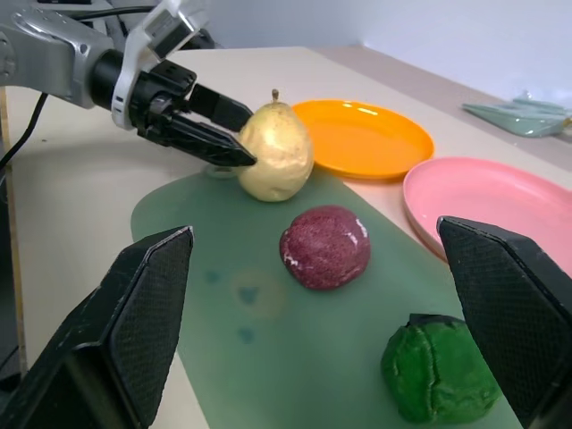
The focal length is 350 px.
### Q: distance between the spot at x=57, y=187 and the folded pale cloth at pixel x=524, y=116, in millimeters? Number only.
643

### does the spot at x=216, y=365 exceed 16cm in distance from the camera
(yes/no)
yes

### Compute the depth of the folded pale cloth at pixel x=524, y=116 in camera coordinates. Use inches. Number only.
21.7

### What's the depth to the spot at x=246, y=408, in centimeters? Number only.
18.6

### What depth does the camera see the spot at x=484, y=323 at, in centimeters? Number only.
8.0

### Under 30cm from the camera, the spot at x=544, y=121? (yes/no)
no

